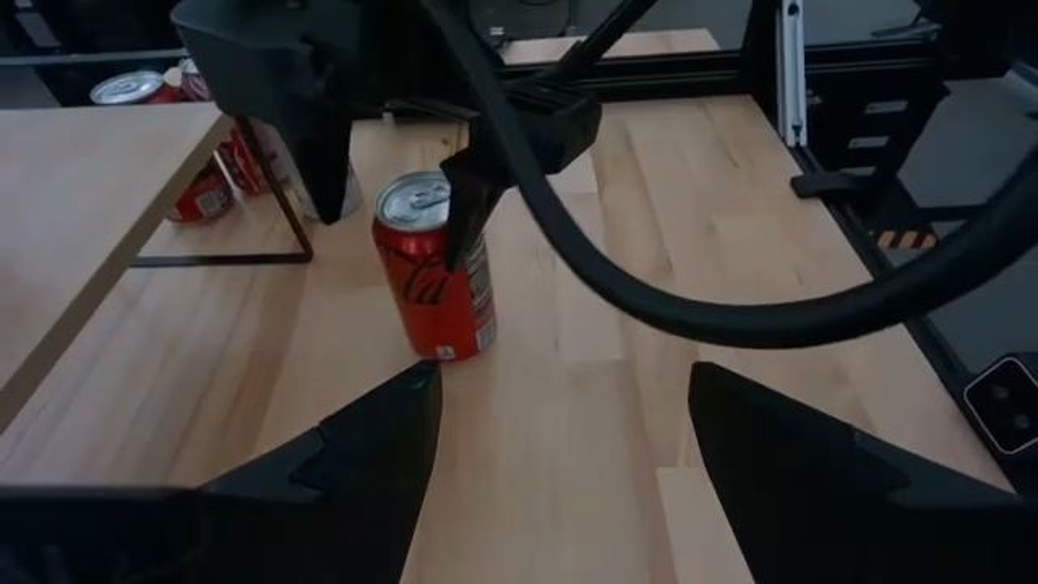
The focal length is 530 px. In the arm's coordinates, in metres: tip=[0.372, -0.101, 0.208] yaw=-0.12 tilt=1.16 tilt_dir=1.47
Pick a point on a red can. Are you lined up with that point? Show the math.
Red can: at (433, 291)
Spot straight below the gripper: below the image
Gap right in the image ≈ -0.068 m
Gap up in the image ≈ 0.161 m
Image right, in the arm's axes = (cos(yaw), sin(yaw)) = (cos(-0.12), sin(-0.12)) = (0.993, -0.120)
Image up, in the arm's axes = (-sin(yaw), cos(yaw)) = (0.120, 0.993)
Move = gap right * image right + gap up * image up = -0.068 * (0.993, -0.120) + 0.161 * (0.120, 0.993) = (-0.048, 0.168) m
Goal = tip + move = (0.372, -0.101) + (-0.048, 0.168) = (0.324, 0.067) m
Length of the move = sqrt((-0.048)^2 + 0.168^2) = 0.175 m
Lined up (within 0.02 m)? 0.175 >= 0.02, so no
